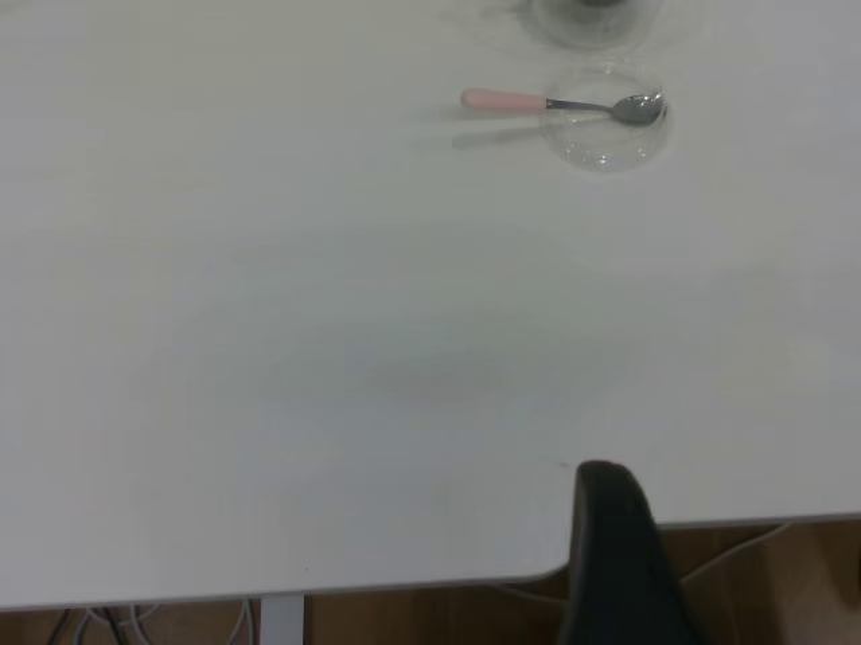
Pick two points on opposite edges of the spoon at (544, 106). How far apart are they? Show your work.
Physical size ≈ 13.9 cm
Edge pixels: (464, 105), (662, 109)
Size in pixels = √((662 - 464)² + (109 - 105)²) = 198 px
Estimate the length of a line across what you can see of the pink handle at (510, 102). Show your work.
Physical size ≈ 5.8 cm
Edge pixels: (461, 97), (545, 106)
Size in pixels = √((545 - 461)² + (106 - 97)²) = 84 px
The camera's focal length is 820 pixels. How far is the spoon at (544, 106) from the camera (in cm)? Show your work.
Depth = focal length · physical size / size in pixels = 820 · 13.9 / 198 = 57.6 cm
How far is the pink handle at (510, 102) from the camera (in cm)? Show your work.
Depth = focal length · physical size / size in pixels = 820 · 5.8 / 84 = 56.6 cm
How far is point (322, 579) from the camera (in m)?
0.445
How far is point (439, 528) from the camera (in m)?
0.456
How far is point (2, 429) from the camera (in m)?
0.480
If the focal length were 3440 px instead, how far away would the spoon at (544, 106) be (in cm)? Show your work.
Depth = focal length · physical size / size in pixels = 3440 · 13.9 / 198 = 241.5 cm
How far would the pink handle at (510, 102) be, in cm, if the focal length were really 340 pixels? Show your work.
Depth = focal length · physical size / size in pixels = 340 · 5.8 / 84 = 23.5 cm
